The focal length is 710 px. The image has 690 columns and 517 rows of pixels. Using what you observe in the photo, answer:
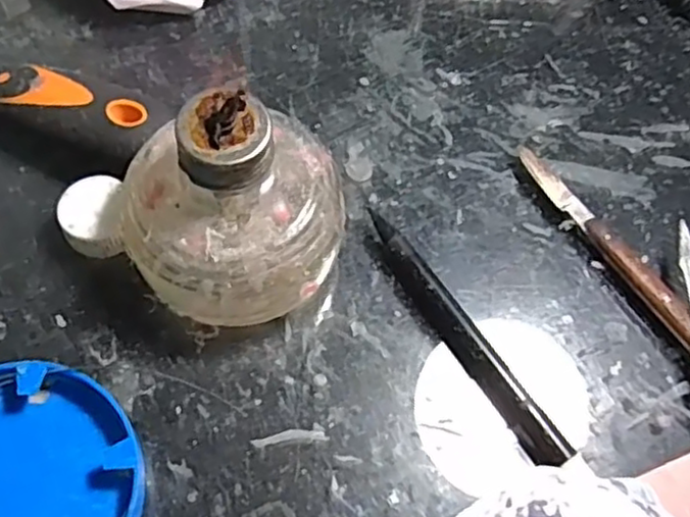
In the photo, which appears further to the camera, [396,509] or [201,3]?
[201,3]

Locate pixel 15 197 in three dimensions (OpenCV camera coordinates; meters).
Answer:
(-0.131, -0.025, 0.279)

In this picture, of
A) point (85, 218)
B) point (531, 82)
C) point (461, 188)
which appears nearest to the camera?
point (85, 218)

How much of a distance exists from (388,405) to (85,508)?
105 millimetres

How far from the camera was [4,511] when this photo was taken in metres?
0.224

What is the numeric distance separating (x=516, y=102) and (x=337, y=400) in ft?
0.526

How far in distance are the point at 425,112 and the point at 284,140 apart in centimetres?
9.6

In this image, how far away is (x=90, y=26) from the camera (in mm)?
327

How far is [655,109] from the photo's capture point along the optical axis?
0.323 meters

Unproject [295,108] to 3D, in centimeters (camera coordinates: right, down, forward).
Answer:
(-2.2, -6.6, 31.1)

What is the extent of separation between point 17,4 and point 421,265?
0.232 metres

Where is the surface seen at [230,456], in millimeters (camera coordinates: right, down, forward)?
(-39, 66, 242)

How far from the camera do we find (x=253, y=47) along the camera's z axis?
12.87 inches

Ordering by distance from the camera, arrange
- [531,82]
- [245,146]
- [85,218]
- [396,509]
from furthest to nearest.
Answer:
[531,82]
[85,218]
[396,509]
[245,146]

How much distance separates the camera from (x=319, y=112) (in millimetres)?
312

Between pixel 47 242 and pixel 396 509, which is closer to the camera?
pixel 396 509

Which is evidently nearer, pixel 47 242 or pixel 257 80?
pixel 47 242

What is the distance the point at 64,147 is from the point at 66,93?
21 millimetres

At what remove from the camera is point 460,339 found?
25.6 centimetres

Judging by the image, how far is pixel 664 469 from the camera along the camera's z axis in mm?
244

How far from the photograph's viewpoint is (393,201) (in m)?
0.292

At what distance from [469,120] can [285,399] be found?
14.7 cm

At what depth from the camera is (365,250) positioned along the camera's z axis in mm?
282
